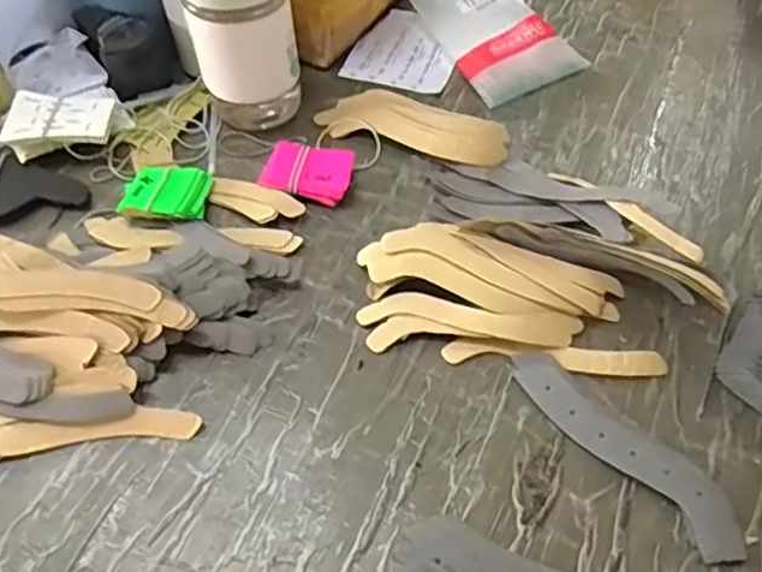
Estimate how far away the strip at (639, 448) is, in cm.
43.8
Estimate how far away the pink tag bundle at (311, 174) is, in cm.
57.5
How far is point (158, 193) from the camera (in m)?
0.55
